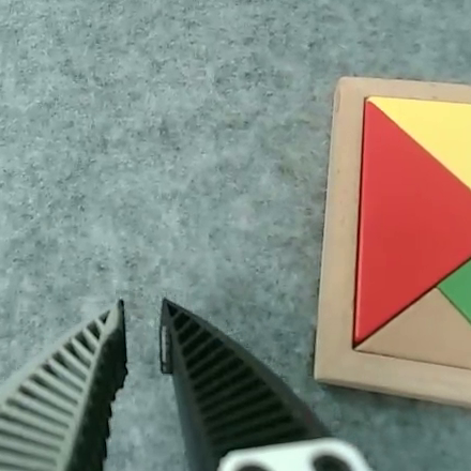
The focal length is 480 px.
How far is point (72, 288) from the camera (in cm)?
18.5
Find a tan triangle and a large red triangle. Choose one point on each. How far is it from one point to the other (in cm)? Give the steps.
Tan triangle: pixel (430, 333), depth ≈ 15.7 cm
Large red triangle: pixel (424, 224), depth ≈ 16.9 cm
Offset in the image plane ≈ 3.6 cm
Depth offset = 16.9 − 15.7 = 1.2 cm
Straight-line distance = √(offset in the image plane² + depth offset²) = √(3.6² + 1.2²) = 3.8 cm
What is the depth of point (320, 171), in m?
0.194
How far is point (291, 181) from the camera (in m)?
0.193
